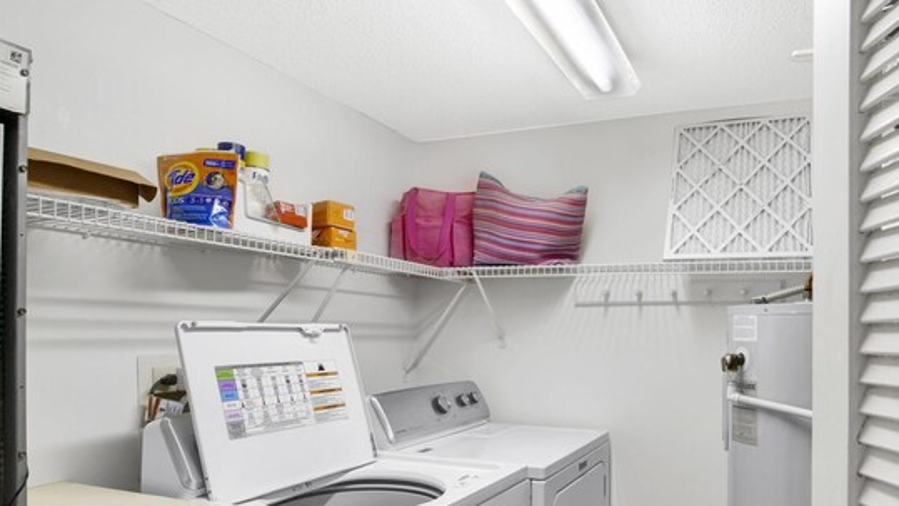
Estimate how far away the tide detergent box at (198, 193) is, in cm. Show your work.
Edge pixels: (157, 180), (238, 180)
Actual size ≈ 24.4 cm
Apparent size = 238 − 157 = 81 px
Focal length ≈ 600 px
Depth = focal length × actual size / apparent size = 600 × 24.4 / 81 = 180.7 cm
